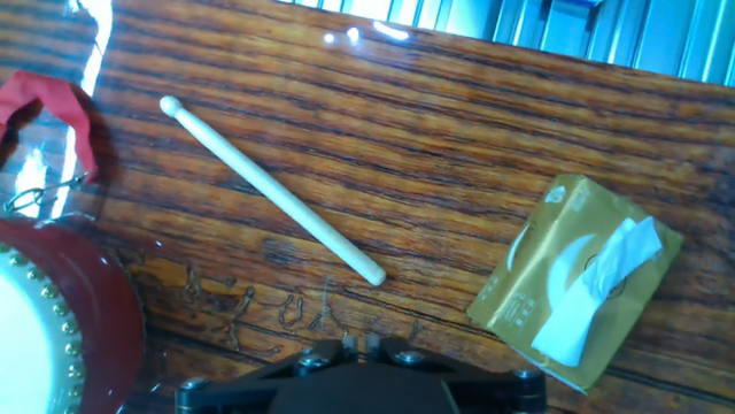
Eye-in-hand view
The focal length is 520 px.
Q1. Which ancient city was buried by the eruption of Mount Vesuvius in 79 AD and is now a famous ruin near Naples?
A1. The city was Pompeii.

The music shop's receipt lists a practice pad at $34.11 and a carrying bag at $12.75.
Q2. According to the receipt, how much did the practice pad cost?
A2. The practice pad cost $34.11.

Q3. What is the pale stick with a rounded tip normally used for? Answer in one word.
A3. Drumming

Q4. Pick the farther one: the spot at <215, 35> or the spot at <110, 313>. Use a full sentence.
A4. Of the spot at <215, 35> and the spot at <110, 313>, the one sitting further away is the spot at <215, 35>.

Q5. Depth to the spot at <687, 336>, please. In inches, please. Use a full sentence.
A5. The range from the camera to the spot at <687, 336> is 16.6 inches.

Q6. how far apart the drum located at <101, 311> and the spot at <82, 316>
In inches, please. Use a full sentence.
A6. Measured in 3D, the distance from the drum located at <101, 311> to the spot at <82, 316> is 0.7 inches.

Q7. How far from the camera would you say the drum located at <101, 311> is in inches? Use a full sentence.
A7. From the lens, the drum located at <101, 311> is about 13.6 inches away.

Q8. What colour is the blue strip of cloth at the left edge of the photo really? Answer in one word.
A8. Red

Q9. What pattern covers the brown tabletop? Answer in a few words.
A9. Dark streaky wood grain

